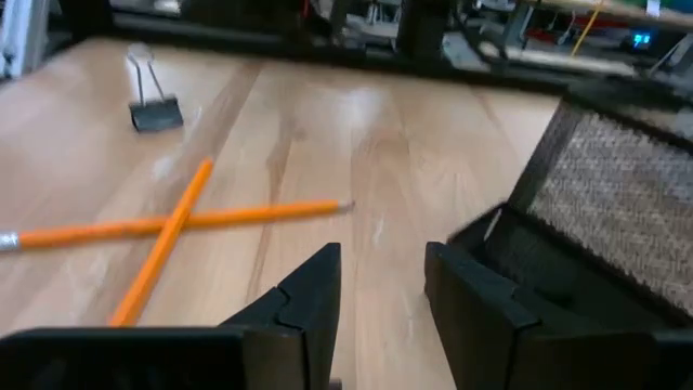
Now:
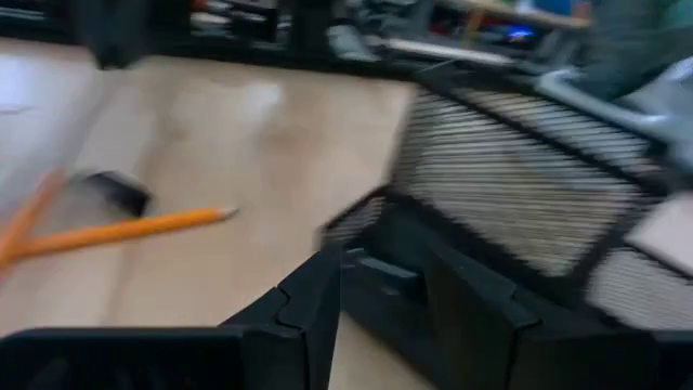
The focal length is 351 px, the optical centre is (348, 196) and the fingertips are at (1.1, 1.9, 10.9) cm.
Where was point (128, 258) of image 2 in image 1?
[264, 238]
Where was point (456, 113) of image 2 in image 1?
[606, 129]
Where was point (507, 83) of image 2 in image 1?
[672, 97]
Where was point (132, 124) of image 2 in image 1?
[262, 123]
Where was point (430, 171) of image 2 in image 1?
[562, 187]
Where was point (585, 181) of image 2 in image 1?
out of view
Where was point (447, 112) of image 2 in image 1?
[596, 126]
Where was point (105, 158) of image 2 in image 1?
[242, 152]
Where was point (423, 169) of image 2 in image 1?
[555, 184]
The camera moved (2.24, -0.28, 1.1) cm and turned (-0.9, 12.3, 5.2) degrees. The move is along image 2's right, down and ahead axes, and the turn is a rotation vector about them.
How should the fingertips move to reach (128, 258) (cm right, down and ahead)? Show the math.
Match in image 1: (264, 238)
Lens distortion: small
With the camera's turn undone = (264, 238) rotated by (0.9, -12.3, -5.2) degrees = (183, 247)
Shift in x = 183 - 128 = 55 px
Pixels from centre = 183 - 348 = -165 px
Depth = (focal length · move right - pixels from centre · move ahead) / shift = (351 · 2.24 - (-165) · 1.1) / 55 = (786.24 - (-181.5)) / 55 = 967.74 / 55 = 17.6 cm
Right of the camera = (x - centre x) · depth / focal length = (128 - 348) · 17.6 / 351 = -11.0 cm
Down from the camera = (y - centre y) · depth / focal length = (258 - 196) · 17.6 / 351 = 3.1 cm
Offset = (right, down, depth) - fingertips = (-11.0, 3.1, 17.6) - (1.1, 1.9, 10.9) = (-12.1, 1.2, 6.7) cm
Between the fingers? no
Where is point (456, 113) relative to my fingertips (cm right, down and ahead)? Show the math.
Match in image 1: (606, 129)
Lens distortion: small
With the camera's turn undone = (606, 129) rotated by (0.9, -12.3, -5.2) degrees = (499, 114)
Shift in x = 499 - 456 = 43 px
Pixels from centre = 499 - 348 = 151 px
Depth = (focal length · move right - pixels from centre · move ahead) / shift = (351 · 2.24 - 151 · 1.1) / 43 = (786.24 - 166.1) / 43 = 620.14 / 43 = 14.4 cm
Right of the camera = (x - centre x) · depth / focal length = (456 - 348) · 14.4 / 351 = 4.4 cm
Down from the camera = (y - centre y) · depth / focal length = (113 - 196) · 14.4 / 351 = -3.4 cm
Offset = (right, down, depth) - fingertips = (4.4, -3.4, 14.4) - (1.1, 1.9, 10.9) = (3.3, -5.3, 3.5) cm
Between the fingers? no
